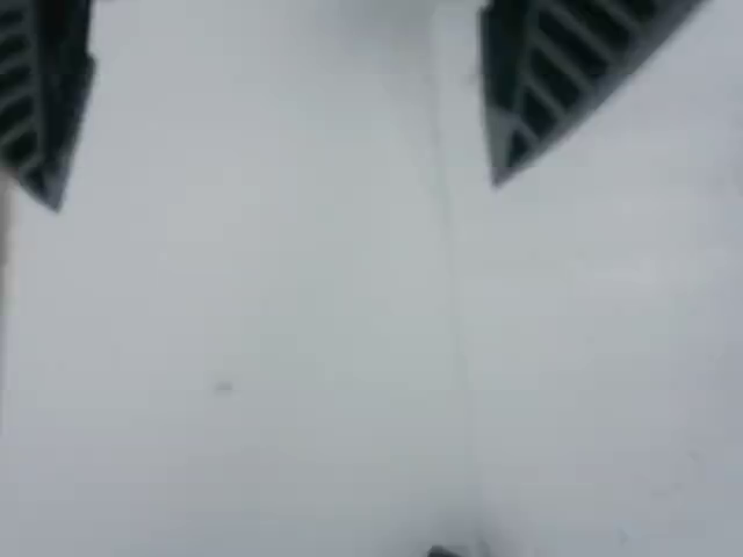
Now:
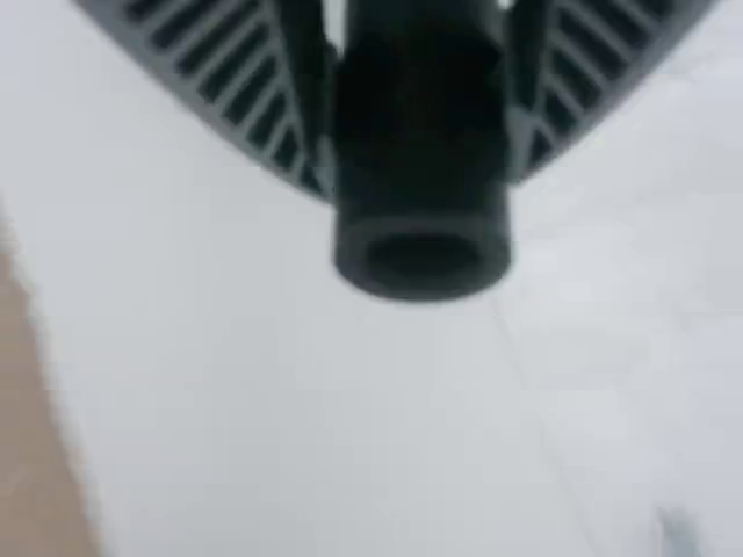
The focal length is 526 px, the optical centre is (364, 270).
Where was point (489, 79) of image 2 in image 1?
moved
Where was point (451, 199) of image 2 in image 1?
moved
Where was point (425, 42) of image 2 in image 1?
out of view
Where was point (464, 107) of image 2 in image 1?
moved
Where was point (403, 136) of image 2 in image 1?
moved
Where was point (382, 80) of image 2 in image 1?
out of view
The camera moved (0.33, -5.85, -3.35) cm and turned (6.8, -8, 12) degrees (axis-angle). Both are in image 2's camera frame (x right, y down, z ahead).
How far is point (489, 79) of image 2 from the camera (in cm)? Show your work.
Match in image 1: it moved, so can't triangulate
Depth ≈ 11.3 cm
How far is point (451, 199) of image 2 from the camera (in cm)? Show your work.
Match in image 1: it moved, so can't triangulate
Depth ≈ 10.4 cm
